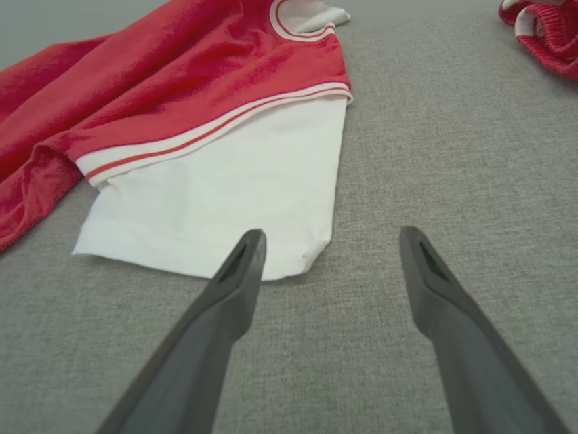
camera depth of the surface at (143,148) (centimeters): 20
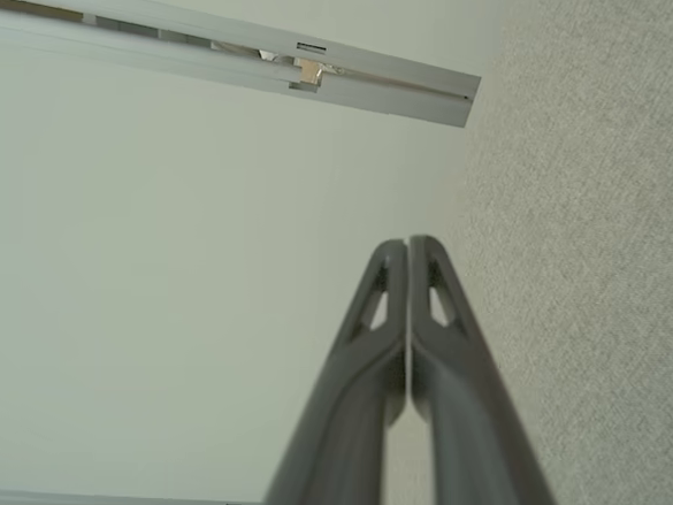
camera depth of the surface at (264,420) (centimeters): 114
